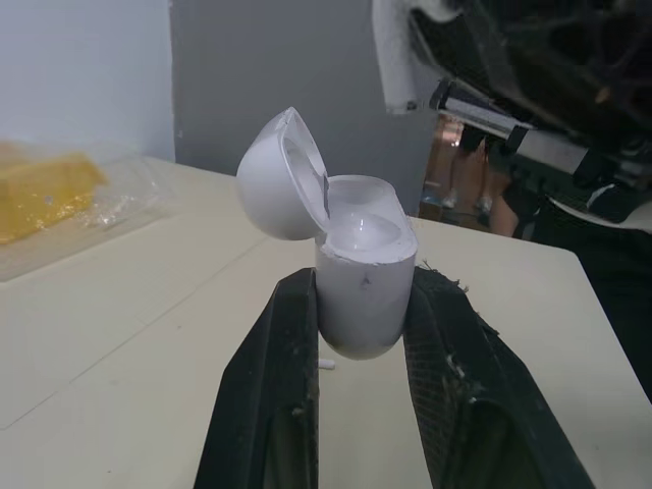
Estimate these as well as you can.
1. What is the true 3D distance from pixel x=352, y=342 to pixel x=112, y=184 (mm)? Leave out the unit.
562
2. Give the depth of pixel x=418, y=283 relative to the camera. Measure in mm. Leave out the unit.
83
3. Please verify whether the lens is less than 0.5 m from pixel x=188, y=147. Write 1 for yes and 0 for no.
0
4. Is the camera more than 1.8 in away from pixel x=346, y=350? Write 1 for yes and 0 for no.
1
